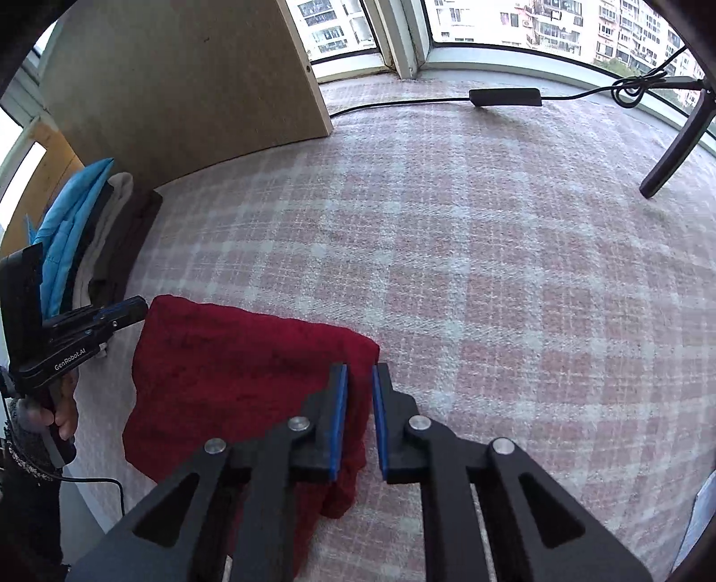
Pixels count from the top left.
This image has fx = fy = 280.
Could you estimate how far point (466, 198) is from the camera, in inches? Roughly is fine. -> 7 in.
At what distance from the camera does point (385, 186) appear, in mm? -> 193 mm.
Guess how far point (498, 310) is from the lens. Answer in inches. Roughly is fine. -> 6 in.
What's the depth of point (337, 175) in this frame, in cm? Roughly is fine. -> 21 cm.
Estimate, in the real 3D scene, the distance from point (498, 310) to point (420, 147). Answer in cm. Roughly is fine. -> 15 cm.
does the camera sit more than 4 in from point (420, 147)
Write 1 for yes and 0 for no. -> 1
